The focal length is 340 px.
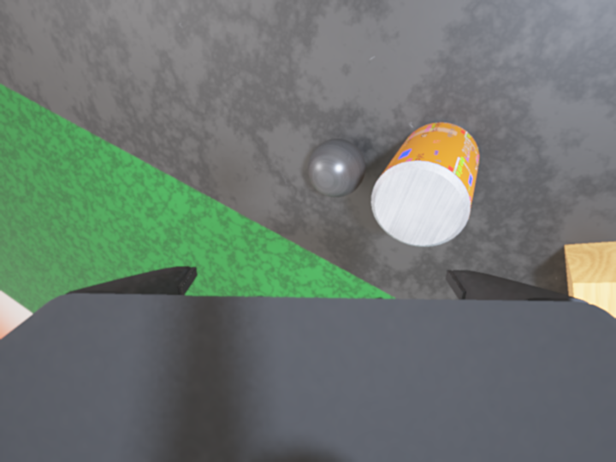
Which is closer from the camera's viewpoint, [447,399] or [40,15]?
[447,399]

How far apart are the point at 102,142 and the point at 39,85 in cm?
162.8

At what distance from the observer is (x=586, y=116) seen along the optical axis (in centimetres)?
27.6

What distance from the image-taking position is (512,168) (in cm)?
32.0

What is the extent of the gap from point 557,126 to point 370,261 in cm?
24.4

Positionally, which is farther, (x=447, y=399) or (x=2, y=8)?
(x=2, y=8)

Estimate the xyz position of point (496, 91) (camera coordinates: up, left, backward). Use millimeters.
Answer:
(120, -163, -294)

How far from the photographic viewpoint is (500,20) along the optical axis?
269 mm

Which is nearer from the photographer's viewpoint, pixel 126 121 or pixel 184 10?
pixel 184 10

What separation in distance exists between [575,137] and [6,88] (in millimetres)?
2916

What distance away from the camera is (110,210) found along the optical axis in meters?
2.329

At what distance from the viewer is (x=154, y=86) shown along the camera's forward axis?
460 mm

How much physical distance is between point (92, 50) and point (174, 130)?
0.509ft

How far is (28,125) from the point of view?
88.00 inches

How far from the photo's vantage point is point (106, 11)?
43.1cm

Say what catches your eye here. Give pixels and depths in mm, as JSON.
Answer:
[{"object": "block", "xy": [593, 273], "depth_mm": 291}, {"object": "can", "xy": [428, 186], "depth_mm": 249}]

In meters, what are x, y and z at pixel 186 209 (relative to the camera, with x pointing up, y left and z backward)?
(0.125, 0.701, -1.962)

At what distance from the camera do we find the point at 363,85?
34.0 centimetres
